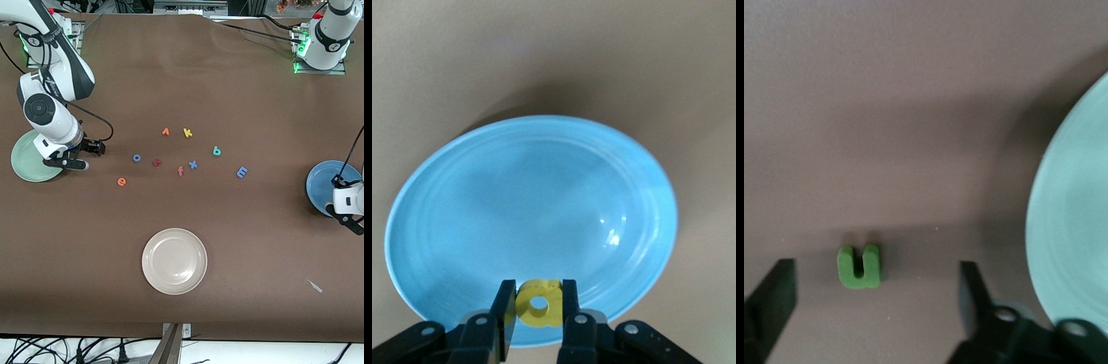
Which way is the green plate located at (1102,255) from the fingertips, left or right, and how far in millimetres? right by 124
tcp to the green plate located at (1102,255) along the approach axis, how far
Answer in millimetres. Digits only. 32
